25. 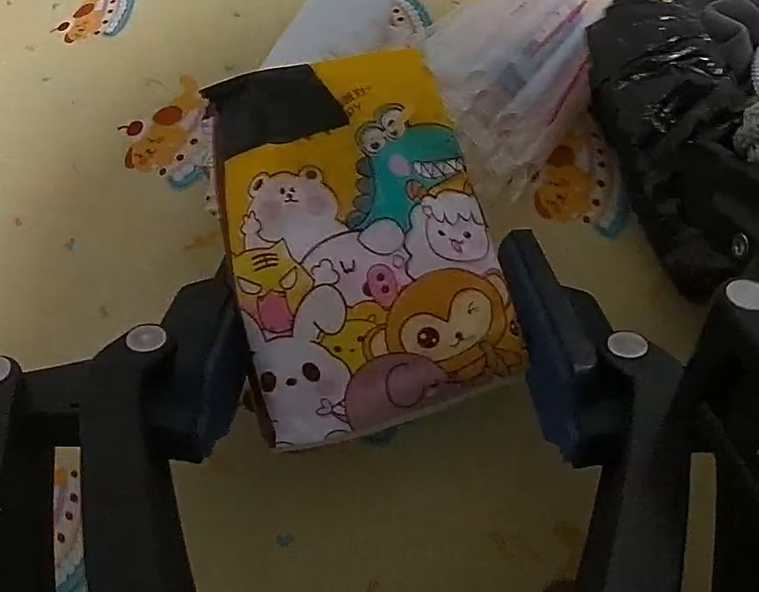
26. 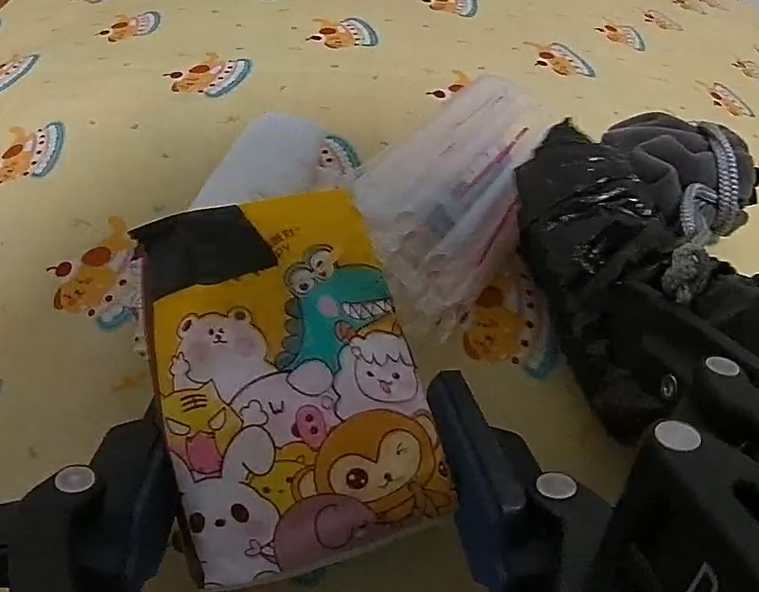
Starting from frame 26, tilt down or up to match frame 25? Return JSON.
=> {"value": "down"}
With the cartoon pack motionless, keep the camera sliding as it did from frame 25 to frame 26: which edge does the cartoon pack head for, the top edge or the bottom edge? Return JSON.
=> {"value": "the bottom edge"}
